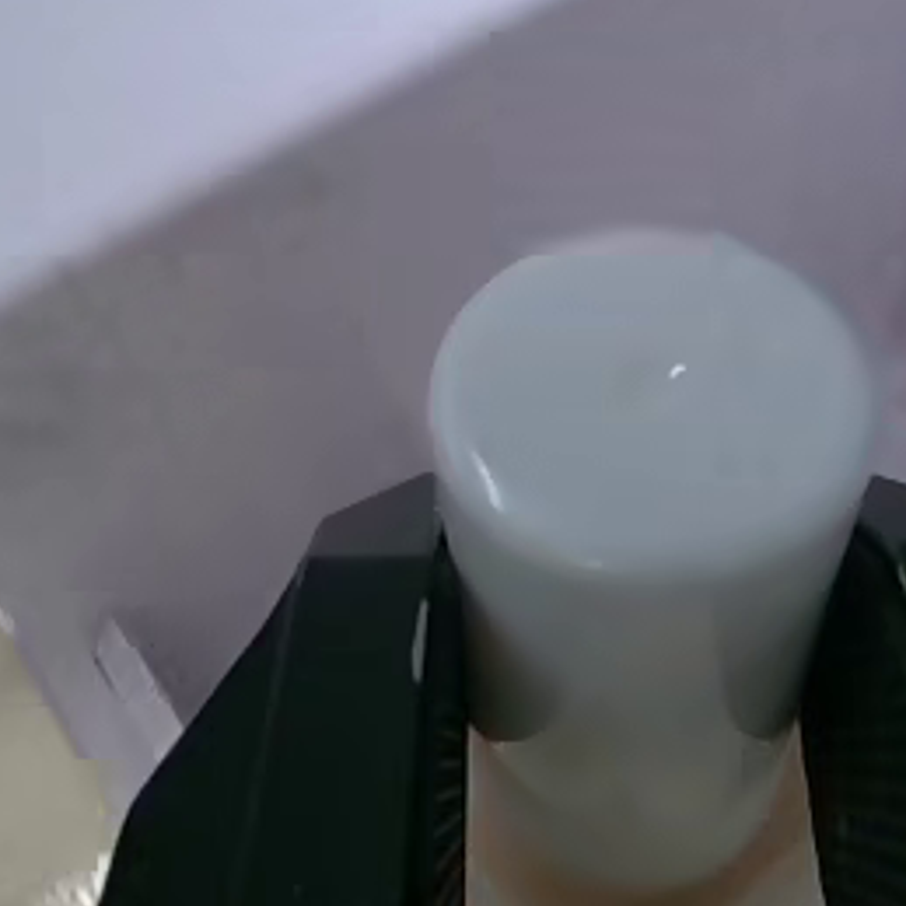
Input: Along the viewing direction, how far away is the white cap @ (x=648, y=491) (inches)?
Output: 2.9
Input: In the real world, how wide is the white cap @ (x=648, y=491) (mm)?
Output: 21
